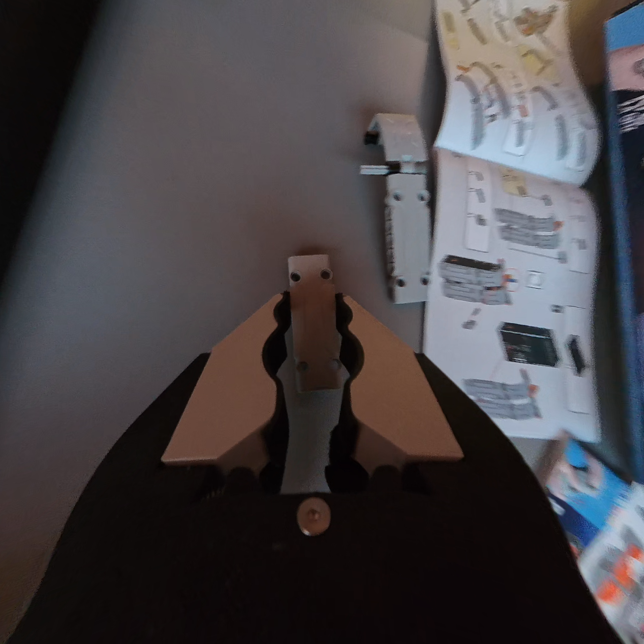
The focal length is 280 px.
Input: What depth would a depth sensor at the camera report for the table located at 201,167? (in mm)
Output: 159 mm.
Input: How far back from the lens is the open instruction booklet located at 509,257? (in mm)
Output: 186 mm.
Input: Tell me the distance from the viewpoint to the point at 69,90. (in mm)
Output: 145 mm.
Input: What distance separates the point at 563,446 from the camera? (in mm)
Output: 175 mm.
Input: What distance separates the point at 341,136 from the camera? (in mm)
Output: 182 mm.
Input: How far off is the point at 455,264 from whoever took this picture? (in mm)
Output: 178 mm.
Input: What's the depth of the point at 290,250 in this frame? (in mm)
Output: 162 mm.
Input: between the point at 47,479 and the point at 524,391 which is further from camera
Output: The point at 524,391.
